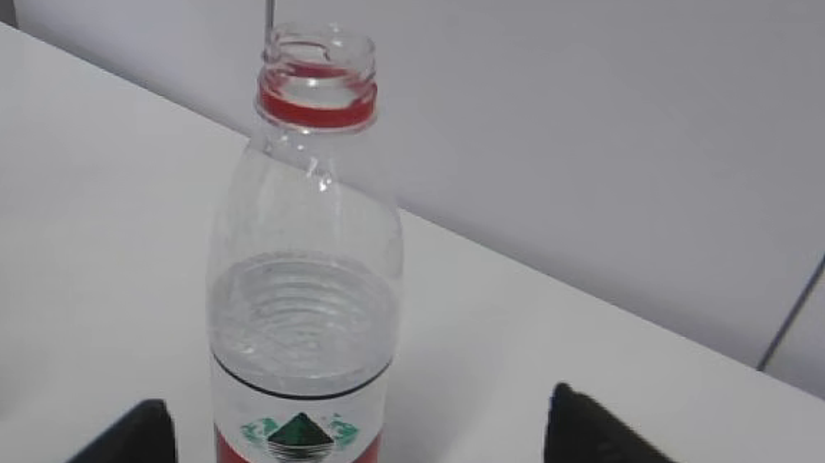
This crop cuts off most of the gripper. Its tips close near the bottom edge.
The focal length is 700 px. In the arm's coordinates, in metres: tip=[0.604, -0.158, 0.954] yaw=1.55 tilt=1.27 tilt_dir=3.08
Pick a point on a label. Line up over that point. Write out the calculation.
Label: at (297, 456)
Spot straight below the gripper: below the picture
Offset right in the picture ≈ -0.006 m
Offset up in the picture ≈ 0.060 m
Picture right, in the arm's axes = (cos(yaw), sin(yaw)) = (cos(1.55), sin(1.55)) = (0.021, 1.000)
Picture up, in the arm's axes = (-sin(yaw), cos(yaw)) = (-1.000, 0.021)
Move = offset right · picture right + offset up · picture up = -0.006 · (0.021, 1.000) + 0.060 · (-1.000, 0.021) = (-0.060, -0.005) m
Target = tip + move = (0.604, -0.158) + (-0.060, -0.005) = (0.544, -0.163) m
Length of the move = √((-0.060)² + (-0.005)²) = 0.060 m
Lined up before the move (within 0.02 m)? 0.060 ≥ 0.02, so no
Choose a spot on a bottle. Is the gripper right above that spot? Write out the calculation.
Bottle: at (306, 251)
Spot straight below the gripper: below the picture
Offset right in the picture ≈ -0.011 m
Offset up in the picture ≈ 0.081 m
Picture right, in the arm's axes = (cos(yaw), sin(yaw)) = (cos(1.55), sin(1.55)) = (0.021, 1.000)
Picture up, in the arm's axes = (-sin(yaw), cos(yaw)) = (-1.000, 0.021)
Move = offset right · picture right + offset up · picture up = -0.011 · (0.021, 1.000) + 0.081 · (-1.000, 0.021) = (-0.081, -0.009) m
Target = tip + move = (0.604, -0.158) + (-0.081, -0.009) = (0.523, -0.167) m
Length of the move = √((-0.081)² + (-0.009)²) = 0.081 m
Lined up (within 0.02 m)? 0.081 ≥ 0.02, so no
